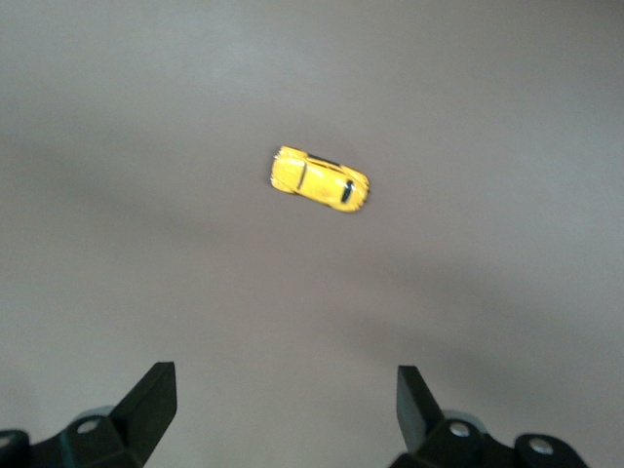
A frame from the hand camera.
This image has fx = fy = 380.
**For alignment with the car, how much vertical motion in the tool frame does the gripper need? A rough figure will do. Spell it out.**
Four inches up

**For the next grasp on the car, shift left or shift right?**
Right

